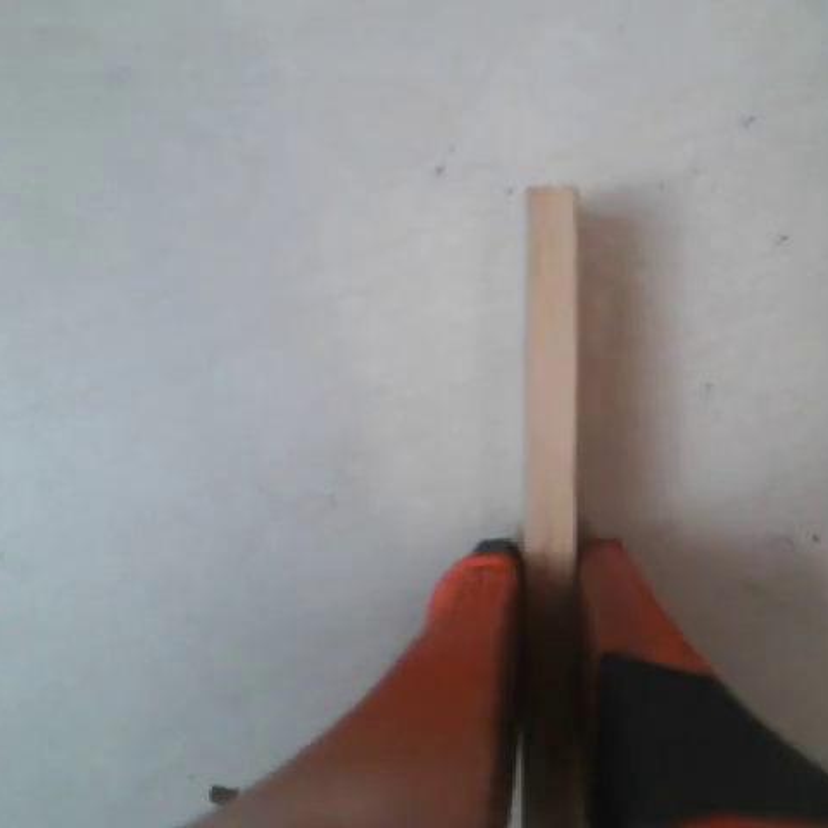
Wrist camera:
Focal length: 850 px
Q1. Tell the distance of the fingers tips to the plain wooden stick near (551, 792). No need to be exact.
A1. That's about 0.03 metres.

